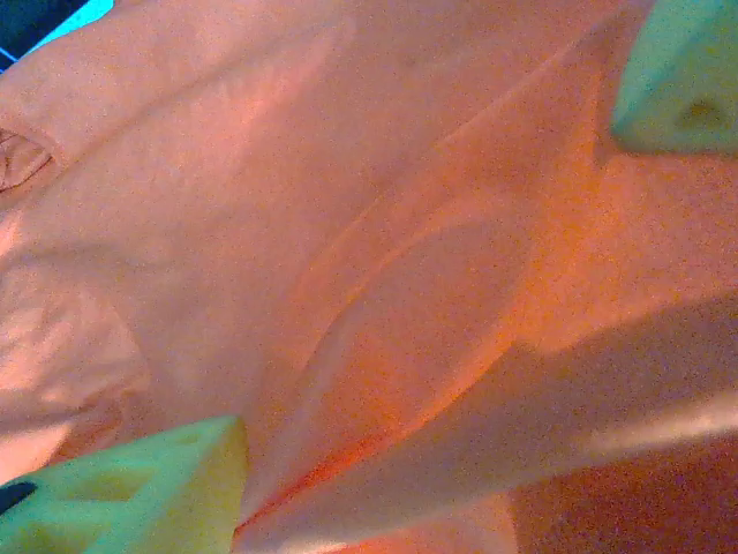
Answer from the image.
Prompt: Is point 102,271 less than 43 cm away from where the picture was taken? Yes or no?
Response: yes

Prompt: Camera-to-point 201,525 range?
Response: approx. 7.0 cm

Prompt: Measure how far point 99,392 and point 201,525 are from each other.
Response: approx. 22.2 cm

